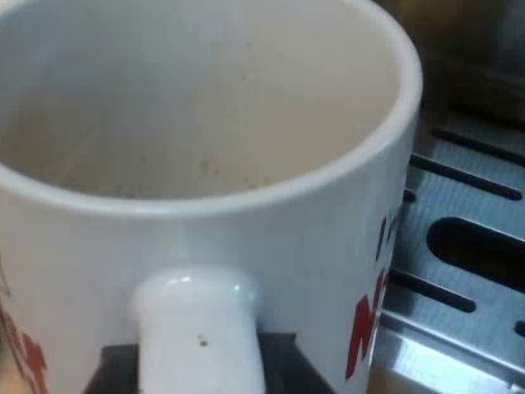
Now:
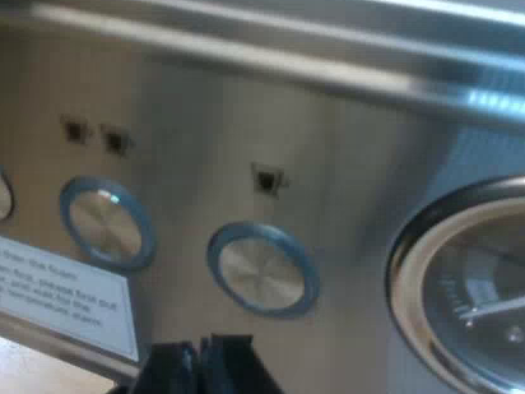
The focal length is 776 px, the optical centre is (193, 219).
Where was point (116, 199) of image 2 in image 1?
out of view
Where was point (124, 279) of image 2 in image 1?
out of view
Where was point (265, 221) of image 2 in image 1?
out of view
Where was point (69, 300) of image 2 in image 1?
out of view
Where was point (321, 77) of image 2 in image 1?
out of view
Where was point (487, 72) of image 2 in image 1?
out of view
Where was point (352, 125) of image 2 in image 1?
out of view
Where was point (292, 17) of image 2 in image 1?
out of view
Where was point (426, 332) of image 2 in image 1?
out of view
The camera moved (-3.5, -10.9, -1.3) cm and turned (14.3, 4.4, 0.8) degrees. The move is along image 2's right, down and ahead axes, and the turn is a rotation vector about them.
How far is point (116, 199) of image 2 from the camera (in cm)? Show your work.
Same point in image 1: out of view, so can't triangulate
Depth ~ 13.6 cm
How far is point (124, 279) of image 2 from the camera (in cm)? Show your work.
Same point in image 1: out of view, so can't triangulate
Depth ~ 14.8 cm
